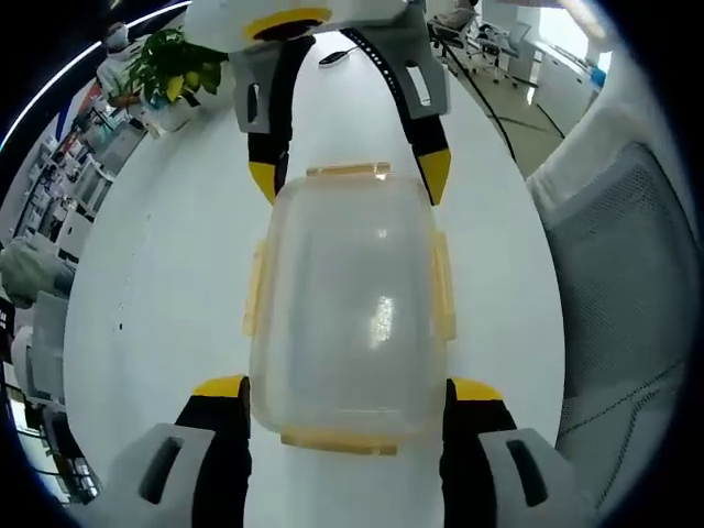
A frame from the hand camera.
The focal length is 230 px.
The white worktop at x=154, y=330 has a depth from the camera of 22 centimeters.
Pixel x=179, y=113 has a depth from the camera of 43 centimeters.
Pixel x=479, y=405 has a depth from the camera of 7 centimeters.
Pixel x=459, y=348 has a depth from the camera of 17 centimeters.
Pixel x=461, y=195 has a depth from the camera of 22 centimeters.
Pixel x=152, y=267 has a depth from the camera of 26 centimeters.
